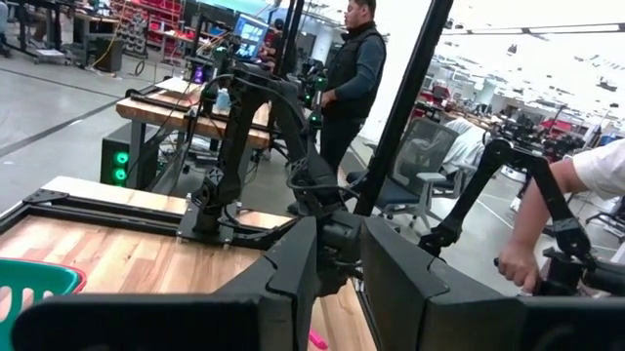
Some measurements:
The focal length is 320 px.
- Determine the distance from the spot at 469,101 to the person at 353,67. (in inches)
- Roughly 141.8 in in a straight line.
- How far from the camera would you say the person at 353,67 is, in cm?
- The camera is 211.4 cm from the person at 353,67.
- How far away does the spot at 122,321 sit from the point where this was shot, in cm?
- I'd say 3.6 cm.
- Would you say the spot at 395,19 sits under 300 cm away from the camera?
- nope
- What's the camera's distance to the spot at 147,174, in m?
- Estimated at 2.134 m.
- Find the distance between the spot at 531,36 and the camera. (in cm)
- About 428.7 cm.
